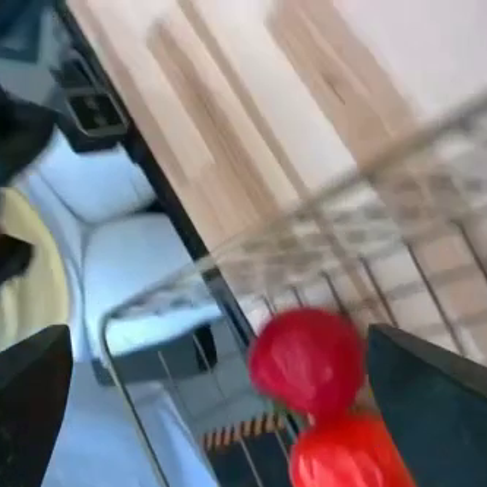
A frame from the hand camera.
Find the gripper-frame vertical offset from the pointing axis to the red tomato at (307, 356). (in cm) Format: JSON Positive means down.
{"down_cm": 8}
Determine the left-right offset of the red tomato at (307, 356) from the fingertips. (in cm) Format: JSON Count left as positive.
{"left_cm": -6}
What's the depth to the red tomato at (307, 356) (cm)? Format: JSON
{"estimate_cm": 26}
